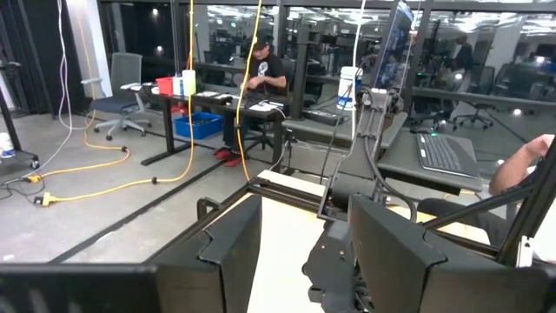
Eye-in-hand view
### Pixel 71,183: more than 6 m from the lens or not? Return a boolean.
False

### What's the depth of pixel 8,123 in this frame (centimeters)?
258.6 cm from the camera.

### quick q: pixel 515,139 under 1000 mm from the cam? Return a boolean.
False

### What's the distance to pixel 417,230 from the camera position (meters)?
Approximately 0.072 m.

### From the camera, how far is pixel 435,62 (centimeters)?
About 308.6 cm from the camera.

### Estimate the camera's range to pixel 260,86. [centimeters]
Pixel 260,86 sits about 251.7 cm away.

